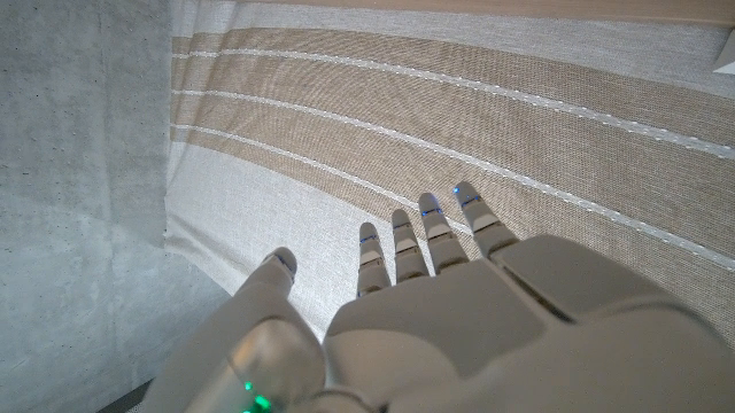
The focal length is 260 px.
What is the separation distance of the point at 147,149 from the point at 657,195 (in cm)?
135.3

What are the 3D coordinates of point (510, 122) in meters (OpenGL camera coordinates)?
(0.240, 0.135, -0.412)

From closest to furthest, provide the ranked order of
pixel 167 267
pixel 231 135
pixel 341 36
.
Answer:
pixel 341 36, pixel 231 135, pixel 167 267

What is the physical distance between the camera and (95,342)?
102.8cm

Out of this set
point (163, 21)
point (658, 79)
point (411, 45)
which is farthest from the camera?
point (163, 21)

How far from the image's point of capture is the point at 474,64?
0.429m

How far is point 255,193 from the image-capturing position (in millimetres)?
744

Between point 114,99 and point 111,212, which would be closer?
point 114,99

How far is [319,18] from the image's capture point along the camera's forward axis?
1.864 ft

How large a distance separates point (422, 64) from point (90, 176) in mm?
1085

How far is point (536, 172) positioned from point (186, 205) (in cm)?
108.9

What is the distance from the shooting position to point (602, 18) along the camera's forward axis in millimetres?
345

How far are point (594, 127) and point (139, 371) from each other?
1.839m

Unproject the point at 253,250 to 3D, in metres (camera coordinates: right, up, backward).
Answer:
(-0.333, -0.106, -0.783)

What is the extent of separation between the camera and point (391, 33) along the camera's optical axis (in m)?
0.493

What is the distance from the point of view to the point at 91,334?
100.5cm

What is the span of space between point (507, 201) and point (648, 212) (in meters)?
0.166

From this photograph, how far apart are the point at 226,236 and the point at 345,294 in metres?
0.479

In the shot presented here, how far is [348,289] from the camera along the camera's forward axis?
616 mm

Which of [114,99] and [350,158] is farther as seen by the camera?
[114,99]

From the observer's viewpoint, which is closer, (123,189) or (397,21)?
(397,21)

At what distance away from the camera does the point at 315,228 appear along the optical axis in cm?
64.5

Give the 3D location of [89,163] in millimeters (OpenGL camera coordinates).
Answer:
(-889, 149, -833)
